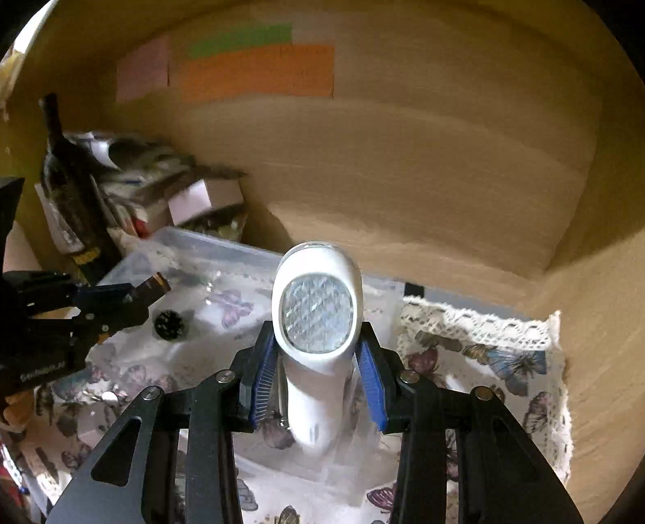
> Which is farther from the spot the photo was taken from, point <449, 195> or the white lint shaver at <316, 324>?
Looks like point <449, 195>.
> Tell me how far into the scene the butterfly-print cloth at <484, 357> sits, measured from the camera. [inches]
8.4 in or so.
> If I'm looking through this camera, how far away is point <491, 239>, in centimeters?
I'd say 25.4 cm.
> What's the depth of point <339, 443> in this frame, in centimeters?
Approximately 15.5 cm.
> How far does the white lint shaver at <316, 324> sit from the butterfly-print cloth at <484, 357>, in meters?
About 0.217 m.
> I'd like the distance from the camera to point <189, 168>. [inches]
The depth is 11.6 in.
